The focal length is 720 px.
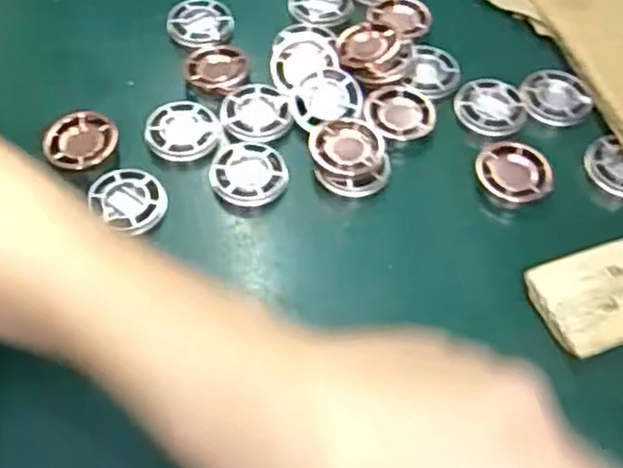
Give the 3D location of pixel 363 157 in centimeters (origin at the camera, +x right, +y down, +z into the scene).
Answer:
(2.7, -4.1, 38.2)

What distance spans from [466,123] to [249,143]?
0.12m

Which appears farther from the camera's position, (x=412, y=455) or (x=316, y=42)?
(x=316, y=42)

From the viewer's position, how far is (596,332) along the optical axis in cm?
33.7

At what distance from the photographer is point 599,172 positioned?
0.40 metres

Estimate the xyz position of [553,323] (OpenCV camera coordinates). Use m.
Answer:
(0.113, 0.042, 0.342)

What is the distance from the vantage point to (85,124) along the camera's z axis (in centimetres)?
39.7

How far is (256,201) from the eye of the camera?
0.38m

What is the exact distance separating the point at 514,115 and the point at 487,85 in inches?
1.00

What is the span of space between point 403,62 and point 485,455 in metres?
0.28

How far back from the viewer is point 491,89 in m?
0.42

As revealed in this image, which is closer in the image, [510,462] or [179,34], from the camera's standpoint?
[510,462]

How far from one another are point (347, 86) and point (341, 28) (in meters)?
0.06

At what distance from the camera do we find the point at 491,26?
1.559 feet

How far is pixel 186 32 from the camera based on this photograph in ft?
1.46

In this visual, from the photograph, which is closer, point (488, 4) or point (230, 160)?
point (230, 160)

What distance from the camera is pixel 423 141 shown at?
0.41 metres

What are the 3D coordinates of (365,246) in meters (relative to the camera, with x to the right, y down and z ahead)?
(0.028, 0.006, 0.377)

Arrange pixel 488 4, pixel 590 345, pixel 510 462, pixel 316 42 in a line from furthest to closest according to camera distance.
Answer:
1. pixel 488 4
2. pixel 316 42
3. pixel 590 345
4. pixel 510 462

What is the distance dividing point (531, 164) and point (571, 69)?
83 mm

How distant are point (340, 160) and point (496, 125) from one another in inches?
3.78

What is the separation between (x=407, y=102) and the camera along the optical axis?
0.41 metres

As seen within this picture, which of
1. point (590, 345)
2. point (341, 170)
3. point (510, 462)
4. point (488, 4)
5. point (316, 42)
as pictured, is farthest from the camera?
point (488, 4)
